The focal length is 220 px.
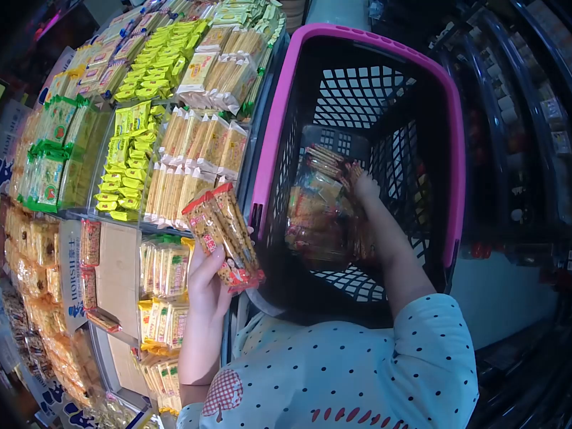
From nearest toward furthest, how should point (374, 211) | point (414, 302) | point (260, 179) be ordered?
point (414, 302) → point (260, 179) → point (374, 211)

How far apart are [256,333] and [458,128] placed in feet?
1.838

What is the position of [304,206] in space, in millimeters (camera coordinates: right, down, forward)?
(53, -23, 625)

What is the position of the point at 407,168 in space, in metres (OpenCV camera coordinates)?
(0.649, -0.255, 1.038)

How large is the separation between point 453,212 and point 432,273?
0.413 ft

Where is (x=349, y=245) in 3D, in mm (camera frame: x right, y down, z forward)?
(174, 85, 588)

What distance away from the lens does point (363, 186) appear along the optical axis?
0.544 meters

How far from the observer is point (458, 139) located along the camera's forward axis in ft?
1.058

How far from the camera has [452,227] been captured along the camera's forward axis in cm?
32.2

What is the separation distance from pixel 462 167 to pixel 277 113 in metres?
0.357

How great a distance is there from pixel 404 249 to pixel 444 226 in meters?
0.112

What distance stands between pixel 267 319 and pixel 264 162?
0.270m

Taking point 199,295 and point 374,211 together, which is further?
point 374,211

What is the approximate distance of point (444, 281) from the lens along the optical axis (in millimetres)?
319

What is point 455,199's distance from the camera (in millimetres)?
321

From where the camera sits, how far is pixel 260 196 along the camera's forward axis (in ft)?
1.014

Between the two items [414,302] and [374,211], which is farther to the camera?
[374,211]

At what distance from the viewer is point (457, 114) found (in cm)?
32.2

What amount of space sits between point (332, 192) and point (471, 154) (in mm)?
605

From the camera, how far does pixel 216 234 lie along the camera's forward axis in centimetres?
22.8

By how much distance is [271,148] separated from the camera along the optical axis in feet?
1.032

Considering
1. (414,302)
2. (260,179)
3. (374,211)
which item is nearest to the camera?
(414,302)

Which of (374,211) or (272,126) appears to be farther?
(374,211)
